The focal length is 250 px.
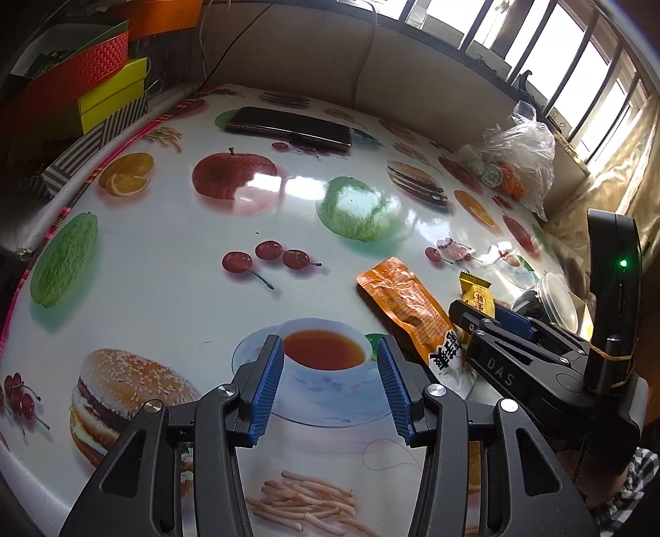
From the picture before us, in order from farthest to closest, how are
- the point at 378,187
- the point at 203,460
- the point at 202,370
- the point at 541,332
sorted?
1. the point at 378,187
2. the point at 541,332
3. the point at 202,370
4. the point at 203,460

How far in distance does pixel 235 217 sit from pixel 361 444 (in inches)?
7.12

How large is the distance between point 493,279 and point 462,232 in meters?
0.07

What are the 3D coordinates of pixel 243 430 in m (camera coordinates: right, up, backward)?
(-0.026, -0.047, -0.065)

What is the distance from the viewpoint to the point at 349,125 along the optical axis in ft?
1.15

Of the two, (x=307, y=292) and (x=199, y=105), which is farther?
(x=199, y=105)

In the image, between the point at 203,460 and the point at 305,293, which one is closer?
the point at 203,460

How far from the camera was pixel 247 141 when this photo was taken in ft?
0.82

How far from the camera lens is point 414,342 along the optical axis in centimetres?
16.3

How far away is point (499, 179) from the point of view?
1.305ft

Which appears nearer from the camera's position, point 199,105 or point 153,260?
point 153,260

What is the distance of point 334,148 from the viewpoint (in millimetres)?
288

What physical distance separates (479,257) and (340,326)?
0.20 metres

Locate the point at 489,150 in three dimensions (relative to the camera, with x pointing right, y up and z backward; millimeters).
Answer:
(310, 243, -371)

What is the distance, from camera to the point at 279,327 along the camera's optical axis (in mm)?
149

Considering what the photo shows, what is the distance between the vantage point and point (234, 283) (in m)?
0.16

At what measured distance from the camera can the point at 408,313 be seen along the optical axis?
0.572 feet

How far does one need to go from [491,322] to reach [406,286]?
2.86 inches

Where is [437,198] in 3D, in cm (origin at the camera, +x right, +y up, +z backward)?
(14.1, 10.3, -29.6)

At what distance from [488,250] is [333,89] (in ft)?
1.36

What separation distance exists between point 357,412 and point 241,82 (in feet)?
1.82

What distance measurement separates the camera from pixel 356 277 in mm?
184

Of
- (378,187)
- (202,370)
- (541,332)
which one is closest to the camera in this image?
(202,370)
